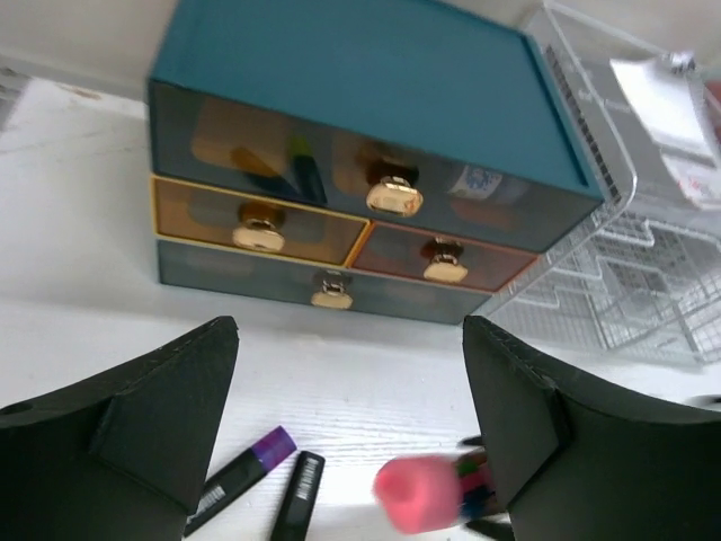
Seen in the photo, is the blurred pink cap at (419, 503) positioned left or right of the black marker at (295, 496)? Right.
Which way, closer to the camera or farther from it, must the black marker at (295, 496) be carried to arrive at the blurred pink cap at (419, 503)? Closer.
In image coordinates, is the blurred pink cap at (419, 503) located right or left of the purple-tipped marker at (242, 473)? Right.
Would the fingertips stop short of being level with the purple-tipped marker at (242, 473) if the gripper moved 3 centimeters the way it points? Nope.
